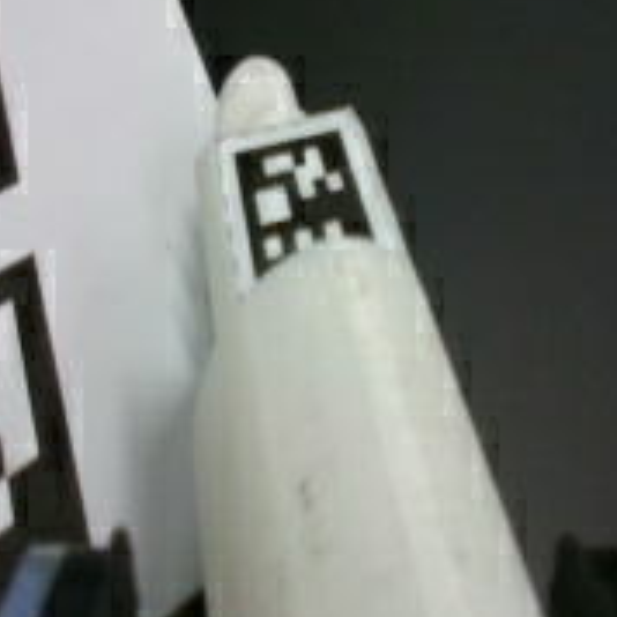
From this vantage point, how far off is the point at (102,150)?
13.8 centimetres
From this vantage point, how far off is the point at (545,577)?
10.9 centimetres
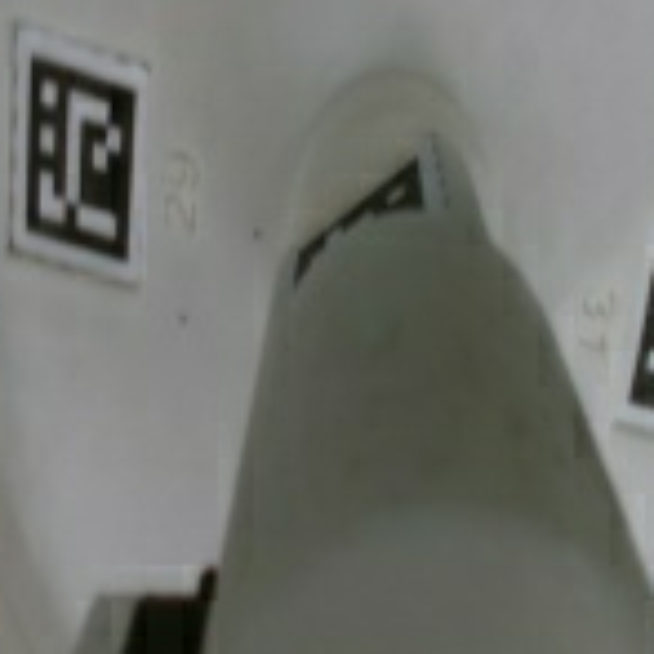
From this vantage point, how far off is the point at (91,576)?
15.5 centimetres
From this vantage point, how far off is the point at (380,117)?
13.3 centimetres
